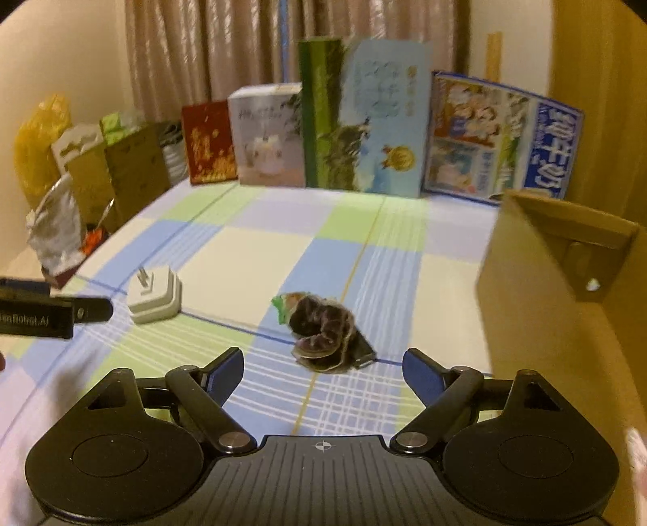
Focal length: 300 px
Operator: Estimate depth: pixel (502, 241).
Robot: 0.246 metres
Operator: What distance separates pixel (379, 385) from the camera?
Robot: 0.245 metres
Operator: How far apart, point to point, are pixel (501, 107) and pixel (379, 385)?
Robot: 0.468 metres
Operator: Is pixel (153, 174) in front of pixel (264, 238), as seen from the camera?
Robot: nope
